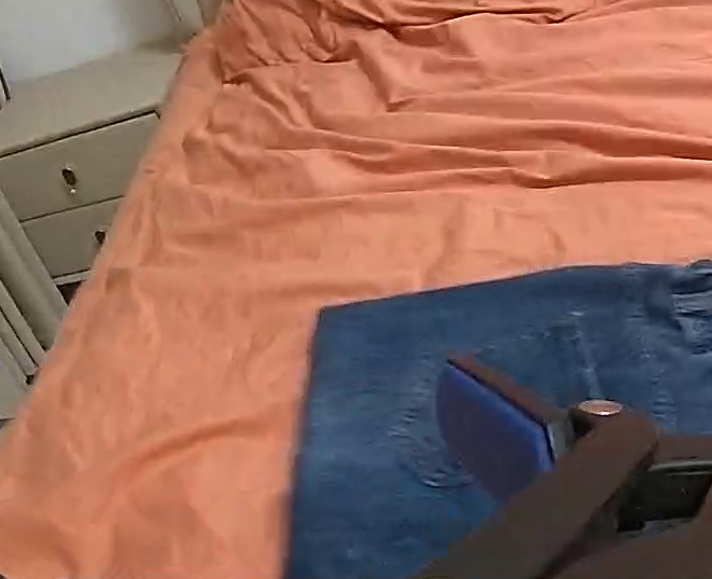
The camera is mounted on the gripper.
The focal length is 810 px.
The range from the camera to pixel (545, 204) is 71 cm.
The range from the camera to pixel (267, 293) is 68 cm.
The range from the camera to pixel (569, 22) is 95 cm.
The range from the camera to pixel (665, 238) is 63 cm.
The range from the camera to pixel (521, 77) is 88 cm.
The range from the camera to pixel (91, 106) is 145 cm.
